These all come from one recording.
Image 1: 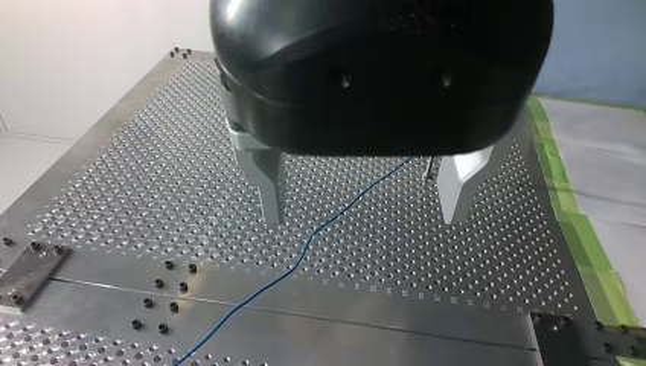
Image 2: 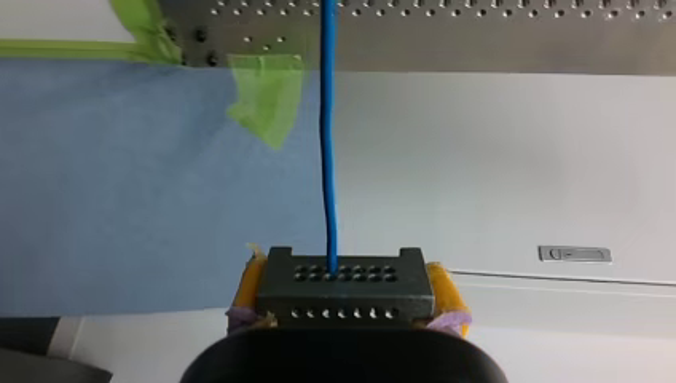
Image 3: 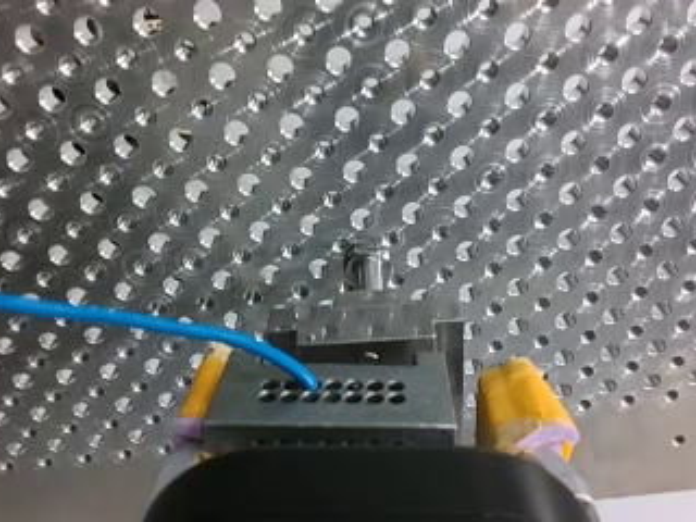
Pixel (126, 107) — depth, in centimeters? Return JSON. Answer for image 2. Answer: {"value_cm": 55.8}
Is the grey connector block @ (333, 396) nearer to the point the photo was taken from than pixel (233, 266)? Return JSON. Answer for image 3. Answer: {"value": true}
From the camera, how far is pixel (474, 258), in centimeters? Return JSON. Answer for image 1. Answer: {"value_cm": 63.0}
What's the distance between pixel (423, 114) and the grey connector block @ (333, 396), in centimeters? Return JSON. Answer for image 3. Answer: {"value_cm": 13.7}
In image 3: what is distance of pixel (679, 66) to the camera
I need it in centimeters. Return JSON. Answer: {"value_cm": 22.1}
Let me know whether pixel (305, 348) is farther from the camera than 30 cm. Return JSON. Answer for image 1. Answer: {"value": true}
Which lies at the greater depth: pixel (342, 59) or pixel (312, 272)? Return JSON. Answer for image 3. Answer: {"value": "pixel (312, 272)"}
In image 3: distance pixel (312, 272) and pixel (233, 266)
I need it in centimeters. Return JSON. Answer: {"value_cm": 3.1}
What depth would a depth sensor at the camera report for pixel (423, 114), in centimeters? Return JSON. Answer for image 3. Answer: {"value_cm": 22.8}
